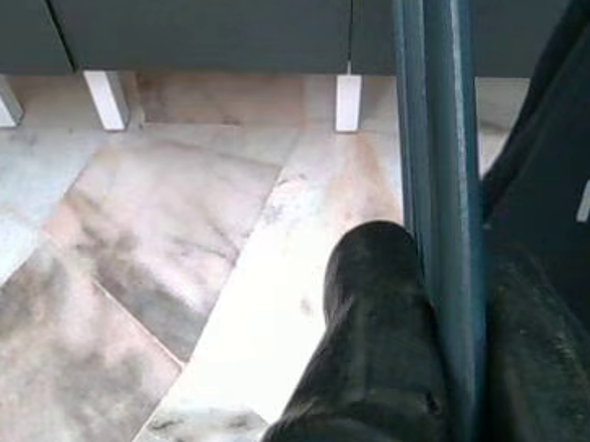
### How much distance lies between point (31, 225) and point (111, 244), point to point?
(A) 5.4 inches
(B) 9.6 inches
(A) 5.4 inches

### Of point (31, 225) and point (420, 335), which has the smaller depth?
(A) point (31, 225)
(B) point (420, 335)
(B) point (420, 335)

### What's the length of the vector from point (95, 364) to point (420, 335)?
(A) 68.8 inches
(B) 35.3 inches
(B) 35.3 inches

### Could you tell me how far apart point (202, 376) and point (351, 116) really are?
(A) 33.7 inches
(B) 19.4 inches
(B) 19.4 inches

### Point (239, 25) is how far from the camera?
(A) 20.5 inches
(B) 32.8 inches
(B) 32.8 inches

